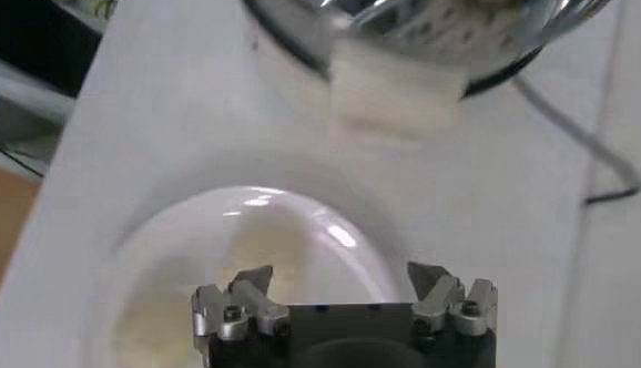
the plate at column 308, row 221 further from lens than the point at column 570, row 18 Yep.
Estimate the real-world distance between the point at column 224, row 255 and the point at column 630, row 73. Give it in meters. ~0.538 meters.
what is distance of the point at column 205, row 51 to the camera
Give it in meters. ~0.419 meters.
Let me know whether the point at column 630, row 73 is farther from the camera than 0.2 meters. Yep.
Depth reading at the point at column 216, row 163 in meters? ~0.402 meters.
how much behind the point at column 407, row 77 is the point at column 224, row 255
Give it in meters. ~0.158 meters.
